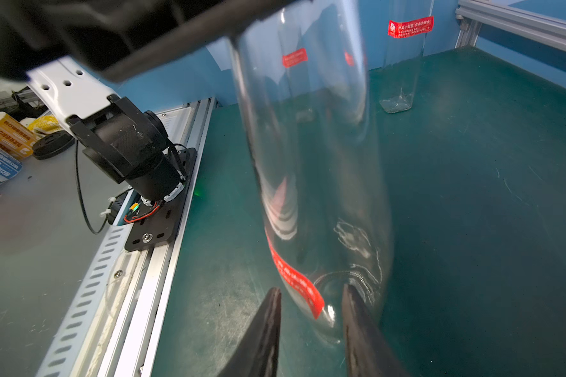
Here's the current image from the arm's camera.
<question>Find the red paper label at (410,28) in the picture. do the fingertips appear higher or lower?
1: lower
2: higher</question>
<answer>1</answer>
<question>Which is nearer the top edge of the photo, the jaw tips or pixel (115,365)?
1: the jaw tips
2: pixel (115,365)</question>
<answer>1</answer>
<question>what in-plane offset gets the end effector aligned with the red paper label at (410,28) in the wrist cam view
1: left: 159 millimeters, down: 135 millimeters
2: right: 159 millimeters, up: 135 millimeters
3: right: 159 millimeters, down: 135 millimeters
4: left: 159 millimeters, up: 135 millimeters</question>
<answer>2</answer>
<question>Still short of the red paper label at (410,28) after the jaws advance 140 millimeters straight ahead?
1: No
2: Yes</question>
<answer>2</answer>
